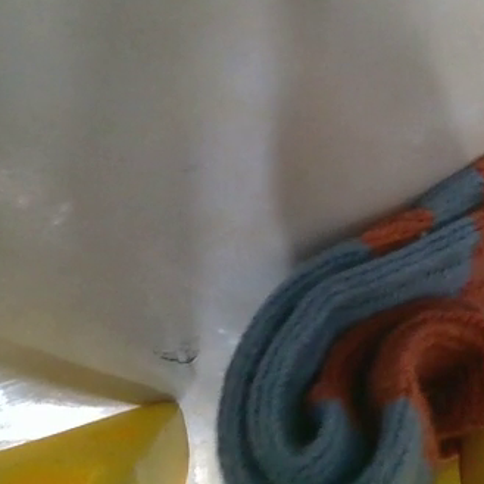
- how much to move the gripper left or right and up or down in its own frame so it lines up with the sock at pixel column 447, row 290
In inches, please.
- 0.7 in to the right and 0.9 in up
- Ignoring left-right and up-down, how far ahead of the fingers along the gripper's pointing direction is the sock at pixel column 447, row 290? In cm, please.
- 0.6 cm
